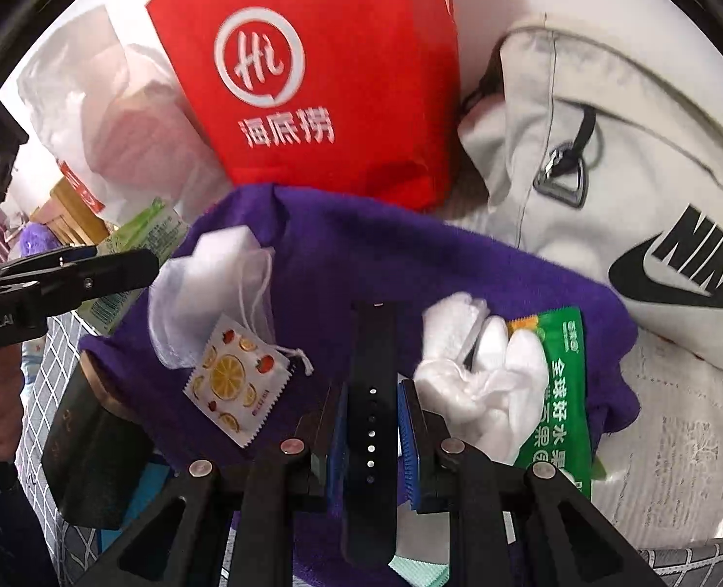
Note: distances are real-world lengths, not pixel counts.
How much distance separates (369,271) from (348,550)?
0.570 feet

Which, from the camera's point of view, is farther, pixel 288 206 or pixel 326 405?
pixel 288 206

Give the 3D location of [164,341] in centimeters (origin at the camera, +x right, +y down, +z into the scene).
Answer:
(-14.7, 3.3, 18.7)

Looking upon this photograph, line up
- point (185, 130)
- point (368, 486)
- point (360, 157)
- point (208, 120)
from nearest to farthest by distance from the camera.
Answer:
point (368, 486)
point (360, 157)
point (208, 120)
point (185, 130)

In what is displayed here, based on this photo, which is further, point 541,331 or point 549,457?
point 541,331

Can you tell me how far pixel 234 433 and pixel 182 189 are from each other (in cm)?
26.9

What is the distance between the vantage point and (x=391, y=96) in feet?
0.516

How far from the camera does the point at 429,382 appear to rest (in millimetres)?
127

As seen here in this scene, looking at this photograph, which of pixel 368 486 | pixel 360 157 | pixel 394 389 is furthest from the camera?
pixel 360 157

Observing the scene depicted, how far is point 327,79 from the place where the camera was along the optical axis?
15.9cm

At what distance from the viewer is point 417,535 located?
0.265 ft

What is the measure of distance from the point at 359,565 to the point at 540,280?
0.574 feet

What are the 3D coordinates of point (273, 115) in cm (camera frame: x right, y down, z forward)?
(-6.9, -14.0, 19.9)

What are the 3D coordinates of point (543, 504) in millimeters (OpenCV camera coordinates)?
(42, 49, 47)

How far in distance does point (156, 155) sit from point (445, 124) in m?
0.287

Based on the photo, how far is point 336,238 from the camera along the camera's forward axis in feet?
0.773

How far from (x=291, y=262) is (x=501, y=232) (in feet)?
0.527

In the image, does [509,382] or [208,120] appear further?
[208,120]

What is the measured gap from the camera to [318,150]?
213 millimetres

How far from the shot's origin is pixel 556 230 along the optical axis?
0.490 feet

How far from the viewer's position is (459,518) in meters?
0.049

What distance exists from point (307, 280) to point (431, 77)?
0.169m

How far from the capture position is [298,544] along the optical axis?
113 mm
